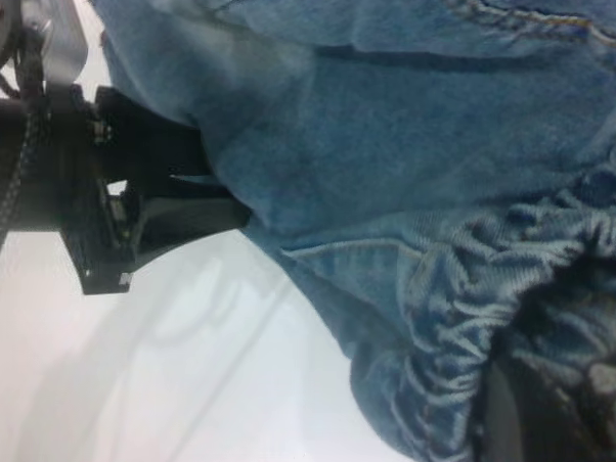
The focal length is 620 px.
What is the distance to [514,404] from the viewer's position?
0.103 meters

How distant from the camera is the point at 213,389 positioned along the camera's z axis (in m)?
0.340

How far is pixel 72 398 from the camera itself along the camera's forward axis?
1.504ft

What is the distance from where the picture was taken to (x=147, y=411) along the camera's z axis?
38.5 centimetres

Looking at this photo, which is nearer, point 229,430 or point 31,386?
point 229,430

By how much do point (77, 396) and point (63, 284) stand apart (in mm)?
91

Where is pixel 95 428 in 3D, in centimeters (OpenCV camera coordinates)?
(-14.5, 13.6, 42.9)

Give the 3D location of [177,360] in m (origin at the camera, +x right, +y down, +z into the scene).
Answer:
(-0.077, 0.076, 0.367)

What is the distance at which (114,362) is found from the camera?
0.419 meters

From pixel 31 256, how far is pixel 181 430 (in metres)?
0.271

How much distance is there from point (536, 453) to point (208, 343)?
0.277 meters

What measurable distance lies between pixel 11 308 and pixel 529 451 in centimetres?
56.5

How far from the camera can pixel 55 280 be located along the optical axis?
50.4 centimetres

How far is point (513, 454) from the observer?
0.291ft

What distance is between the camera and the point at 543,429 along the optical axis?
0.317ft

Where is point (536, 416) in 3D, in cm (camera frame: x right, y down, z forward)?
(3.7, 3.0, 10.1)

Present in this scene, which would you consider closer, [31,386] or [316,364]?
[316,364]

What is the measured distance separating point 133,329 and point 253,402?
12.6cm

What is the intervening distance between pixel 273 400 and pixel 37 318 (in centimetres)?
30.2

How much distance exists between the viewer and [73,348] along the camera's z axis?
1.524 feet

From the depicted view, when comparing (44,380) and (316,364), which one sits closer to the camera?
(316,364)
